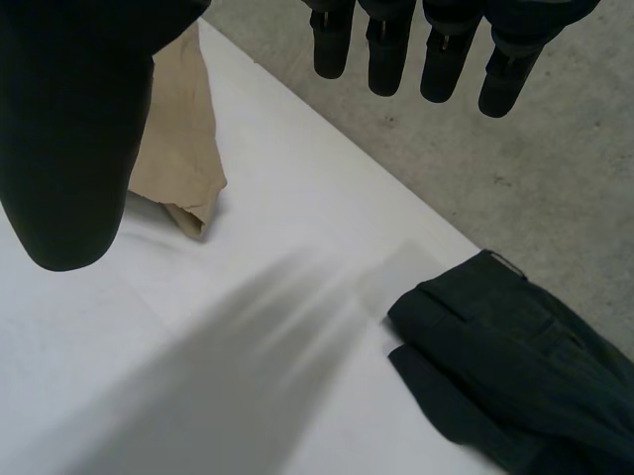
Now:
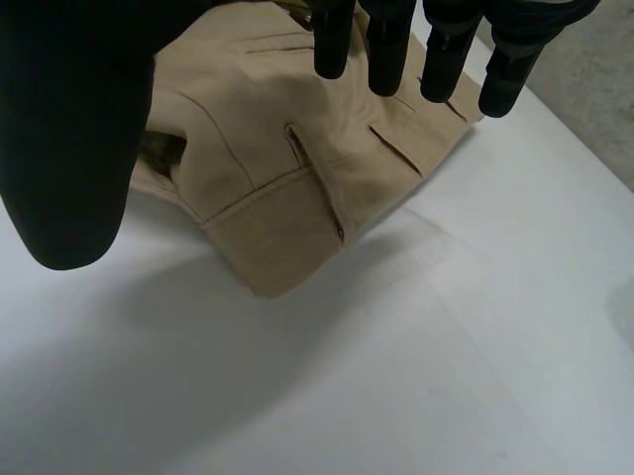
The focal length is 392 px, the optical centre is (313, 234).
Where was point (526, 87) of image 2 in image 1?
[309, 107]
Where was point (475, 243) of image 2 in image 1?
[211, 255]
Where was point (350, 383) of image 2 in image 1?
out of view
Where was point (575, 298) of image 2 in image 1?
[322, 285]
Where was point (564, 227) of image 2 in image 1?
[323, 224]
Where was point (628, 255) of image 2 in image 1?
[388, 239]
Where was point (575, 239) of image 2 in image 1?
[333, 234]
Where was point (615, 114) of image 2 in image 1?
[378, 123]
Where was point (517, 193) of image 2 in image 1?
[275, 201]
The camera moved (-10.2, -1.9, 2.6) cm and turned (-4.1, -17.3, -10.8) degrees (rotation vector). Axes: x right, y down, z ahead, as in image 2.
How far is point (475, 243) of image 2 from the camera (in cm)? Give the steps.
Same point in image 1: (211, 255)
Lens distortion: small
With the camera's turn undone = (211, 255) rotated by (4.1, 17.3, 10.8) degrees = (332, 219)
Shift in x = 332 − 475 = -143 px
Pixels from centre = 332 − 313 = 19 px
Depth = (focal length × move right − pixels from centre × move ahead) ÷ shift = (392 × (-10.2) − 19 × 2.6) ÷ (-143) = (-3998.4 − 49.4) ÷ (-143) = -4047.8 ÷ (-143) = 28.3 cm
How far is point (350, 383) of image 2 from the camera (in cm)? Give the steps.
Same point in image 1: out of view, so can't triangulate
Depth by eye ≈ 16.8 cm
